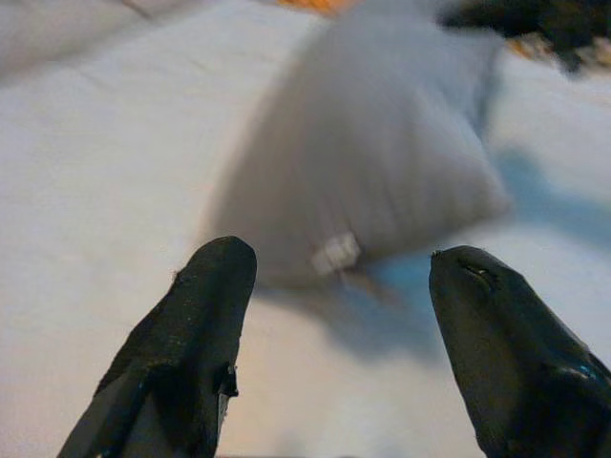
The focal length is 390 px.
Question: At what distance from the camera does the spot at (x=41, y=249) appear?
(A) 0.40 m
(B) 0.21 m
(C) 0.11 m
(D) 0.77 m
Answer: A

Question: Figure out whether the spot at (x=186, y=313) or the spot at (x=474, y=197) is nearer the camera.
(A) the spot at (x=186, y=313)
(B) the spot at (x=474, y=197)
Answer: A

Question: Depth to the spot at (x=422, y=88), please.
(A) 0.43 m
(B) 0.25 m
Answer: B

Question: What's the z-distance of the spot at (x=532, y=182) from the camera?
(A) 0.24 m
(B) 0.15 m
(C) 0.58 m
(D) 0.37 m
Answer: D

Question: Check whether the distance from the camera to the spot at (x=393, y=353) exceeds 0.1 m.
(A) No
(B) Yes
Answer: B

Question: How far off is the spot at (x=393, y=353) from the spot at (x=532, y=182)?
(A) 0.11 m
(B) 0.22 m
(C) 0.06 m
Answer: B

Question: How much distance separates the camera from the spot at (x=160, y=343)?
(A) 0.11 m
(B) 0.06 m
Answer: B

